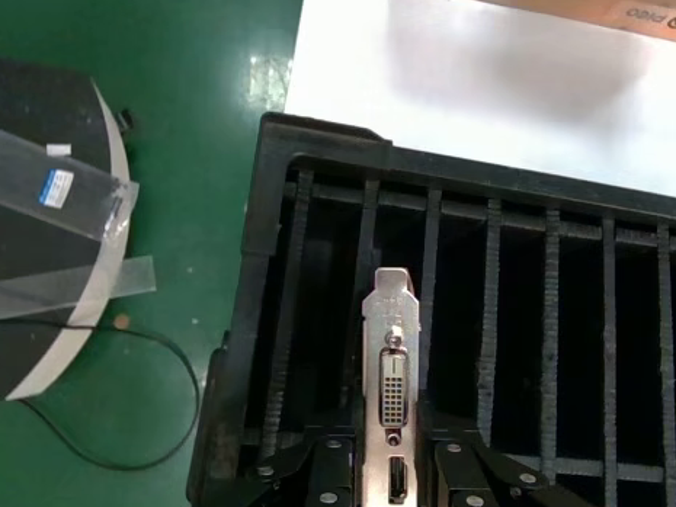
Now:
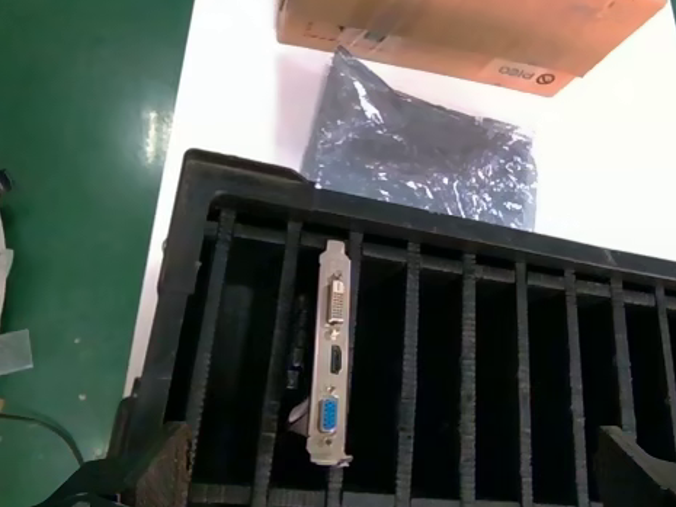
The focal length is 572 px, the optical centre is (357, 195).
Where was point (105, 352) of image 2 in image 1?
[215, 282]
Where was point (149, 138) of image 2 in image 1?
[256, 82]
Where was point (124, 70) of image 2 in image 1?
[234, 14]
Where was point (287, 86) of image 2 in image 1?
[402, 29]
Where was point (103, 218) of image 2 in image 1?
[215, 157]
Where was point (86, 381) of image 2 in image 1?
[198, 307]
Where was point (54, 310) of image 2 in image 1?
[171, 240]
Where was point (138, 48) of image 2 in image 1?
out of view
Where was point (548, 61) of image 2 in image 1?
out of view
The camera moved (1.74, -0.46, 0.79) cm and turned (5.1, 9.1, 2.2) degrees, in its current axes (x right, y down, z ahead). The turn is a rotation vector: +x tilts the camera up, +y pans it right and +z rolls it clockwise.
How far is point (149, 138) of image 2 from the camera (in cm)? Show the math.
In image 1: (256, 82)
Lens distortion: small
Without the rotation = (256, 82) rotated by (-5.1, -9.1, -2.2) degrees = (157, 136)
Parallax in x = 157 − 149 = 8 px, too small to triangulate
Depth ≈ 118.7 cm
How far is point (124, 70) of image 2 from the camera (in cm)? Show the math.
In image 1: (234, 14)
Lens distortion: small
Without the rotation = (234, 14) rotated by (-5.1, -9.1, -2.2) degrees = (133, 68)
Parallax in x = 133 − 124 = 9 px, too small to triangulate
Depth ≈ 122.1 cm
